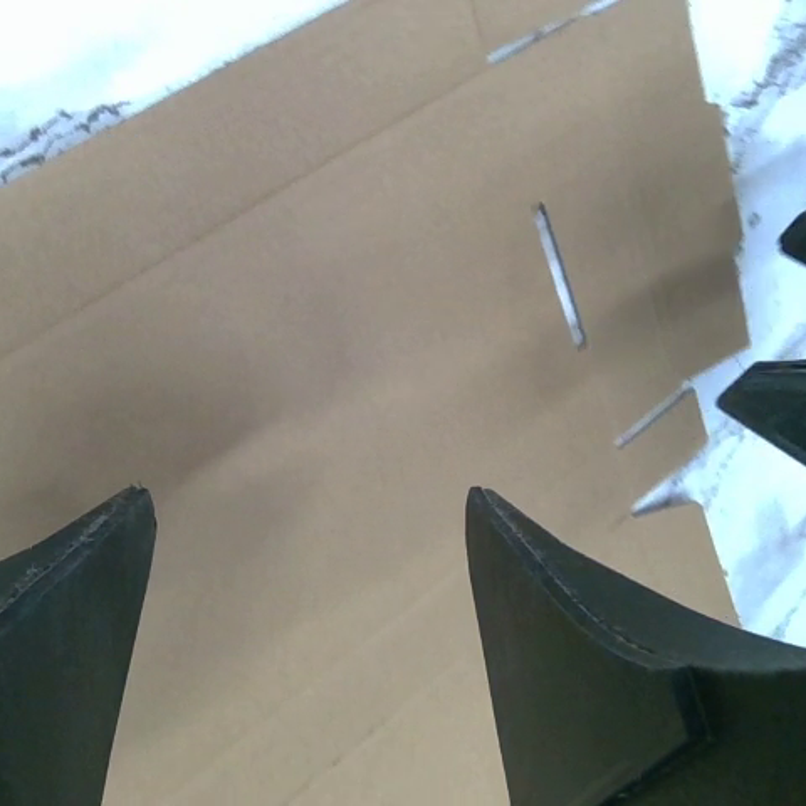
(1) To get the slit at (541,214) centred in the shot as soon as possible, should the camera turn left or right?
Solution: Right
(2) Would shoving the cardboard at (234,318) rightward bring it closer to the middle of the picture?
Solution: Yes
